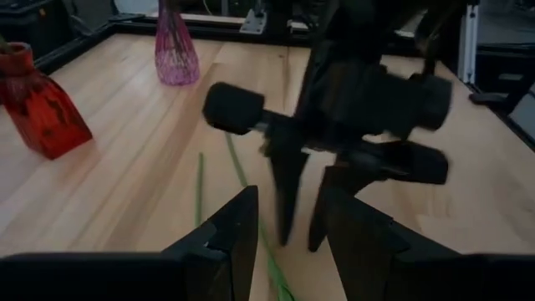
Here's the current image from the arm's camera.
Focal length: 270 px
Prompt: Approach-axis distance from fingertips to the red vase at x=53, y=129, please. [centimetres] No need to be exact. Use a full sentence.
Response: The along-axis distance from the fingertips to the red vase at x=53, y=129 works out to 19 cm.

Prompt: Tell me the sideways offset of the red vase at x=53, y=129 relative to the end effector. [centimetres] No need to be exact. Use a full sentence.
Response: Measured left/right from the fingertips, the red vase at x=53, y=129 sits 25 cm to the left.

